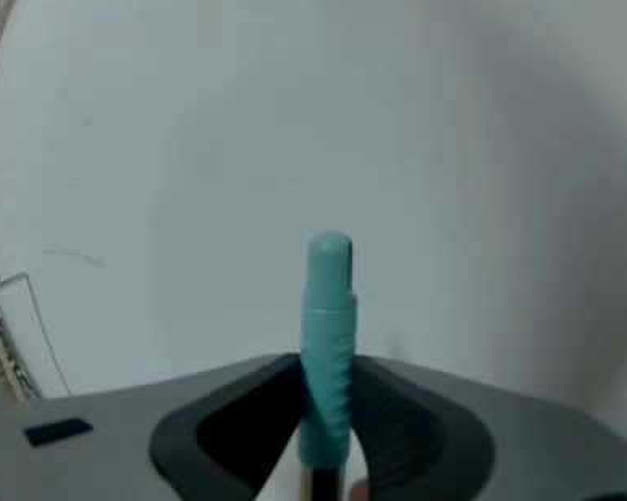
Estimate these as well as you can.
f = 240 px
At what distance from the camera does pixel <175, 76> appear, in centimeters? around 19.5 centimeters
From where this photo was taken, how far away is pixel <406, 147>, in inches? around 6.2 inches
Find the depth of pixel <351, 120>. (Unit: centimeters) around 16.4 centimeters
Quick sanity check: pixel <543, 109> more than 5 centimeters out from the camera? yes
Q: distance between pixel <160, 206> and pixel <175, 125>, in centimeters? around 8.3 centimeters
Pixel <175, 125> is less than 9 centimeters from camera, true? no
